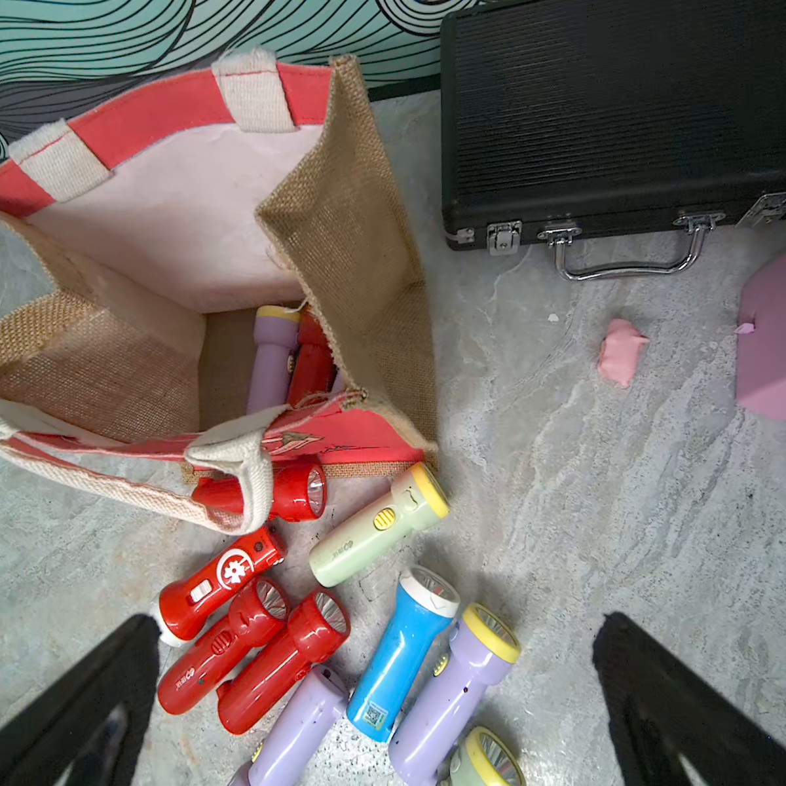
Between the frontmost pale green flashlight at (x=485, y=746) and the red flashlight at (x=314, y=634), which would max() with key set to pixel x return, the frontmost pale green flashlight at (x=485, y=746) or the red flashlight at (x=314, y=634)?
Answer: the frontmost pale green flashlight
If the black hard case at (x=629, y=112) must leave the photo by the nearest side, which way does it travel, left or right?
Answer: right
